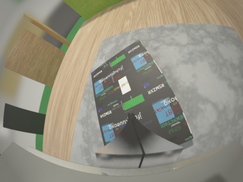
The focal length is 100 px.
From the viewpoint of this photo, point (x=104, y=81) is 186 millimeters away.
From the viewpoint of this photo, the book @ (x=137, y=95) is 141 millimeters away.
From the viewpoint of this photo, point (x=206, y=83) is 106 millimeters away.
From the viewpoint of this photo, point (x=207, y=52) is 112 millimeters away.
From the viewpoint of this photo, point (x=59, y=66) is 1518 millimeters away.
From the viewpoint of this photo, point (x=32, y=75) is 1112 millimeters away.
